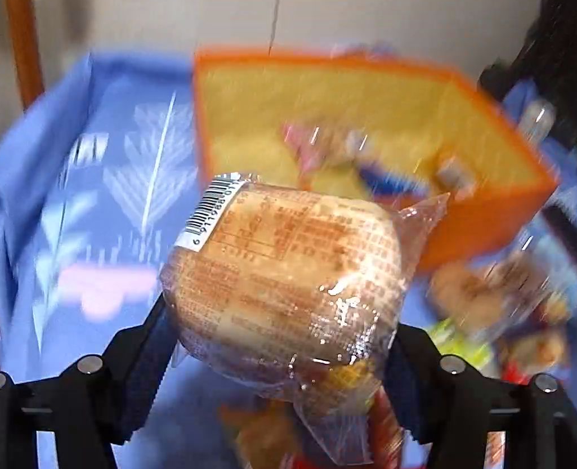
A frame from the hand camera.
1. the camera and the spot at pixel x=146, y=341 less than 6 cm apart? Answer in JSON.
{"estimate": false}
